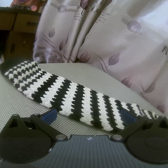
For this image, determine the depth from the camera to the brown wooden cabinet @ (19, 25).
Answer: Roughly 48.7 centimetres from the viewpoint.
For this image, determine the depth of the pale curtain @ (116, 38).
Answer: Roughly 46.3 centimetres from the viewpoint.
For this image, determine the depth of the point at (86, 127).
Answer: Roughly 17.0 centimetres from the viewpoint.
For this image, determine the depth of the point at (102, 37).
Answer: Roughly 48.1 centimetres from the viewpoint.
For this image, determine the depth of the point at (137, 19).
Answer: Roughly 36.9 centimetres from the viewpoint.
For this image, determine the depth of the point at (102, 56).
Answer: Roughly 54.1 centimetres from the viewpoint.
